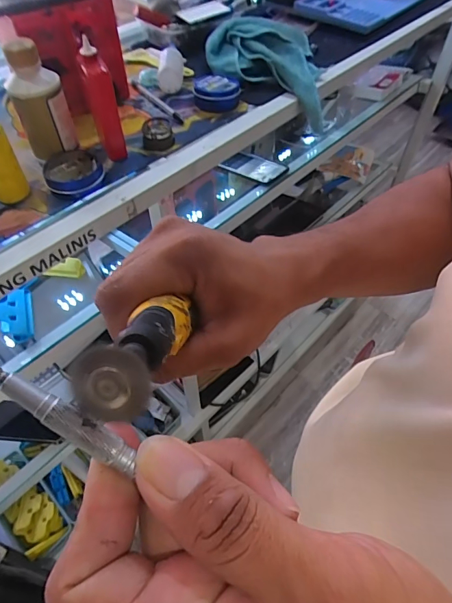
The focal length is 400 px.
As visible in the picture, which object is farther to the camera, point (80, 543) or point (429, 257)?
point (429, 257)

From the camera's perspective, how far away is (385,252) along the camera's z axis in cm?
31.1

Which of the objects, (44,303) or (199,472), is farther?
(44,303)

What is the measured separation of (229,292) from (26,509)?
2.941ft

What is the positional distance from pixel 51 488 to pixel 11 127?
2.396 feet

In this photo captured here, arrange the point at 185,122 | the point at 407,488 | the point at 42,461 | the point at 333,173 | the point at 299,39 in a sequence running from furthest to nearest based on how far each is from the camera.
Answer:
the point at 333,173 → the point at 42,461 → the point at 299,39 → the point at 185,122 → the point at 407,488

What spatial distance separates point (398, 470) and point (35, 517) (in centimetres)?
88.1

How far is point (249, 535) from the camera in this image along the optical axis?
0.11m

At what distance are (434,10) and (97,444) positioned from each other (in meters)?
0.97

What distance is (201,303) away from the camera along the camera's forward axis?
0.21 meters

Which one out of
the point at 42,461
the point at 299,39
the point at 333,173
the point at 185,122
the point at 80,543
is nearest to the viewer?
the point at 80,543

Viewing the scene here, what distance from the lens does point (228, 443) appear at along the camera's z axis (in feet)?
0.45

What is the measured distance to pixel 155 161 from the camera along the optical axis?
47.5cm

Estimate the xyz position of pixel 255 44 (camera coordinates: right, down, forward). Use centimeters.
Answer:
(4.1, -36.2, 56.9)

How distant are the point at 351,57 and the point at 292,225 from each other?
75.3 centimetres

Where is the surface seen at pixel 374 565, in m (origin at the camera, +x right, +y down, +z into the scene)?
(0.039, 0.069, 0.105)

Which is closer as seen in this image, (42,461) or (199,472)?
(199,472)

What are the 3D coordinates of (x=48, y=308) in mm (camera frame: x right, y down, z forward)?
(-388, 14, 879)

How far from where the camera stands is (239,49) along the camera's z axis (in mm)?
565

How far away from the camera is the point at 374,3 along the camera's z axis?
30.02 inches

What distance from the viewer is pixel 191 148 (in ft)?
1.63

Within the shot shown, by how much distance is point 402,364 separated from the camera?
0.25 metres

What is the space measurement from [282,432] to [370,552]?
1294 millimetres
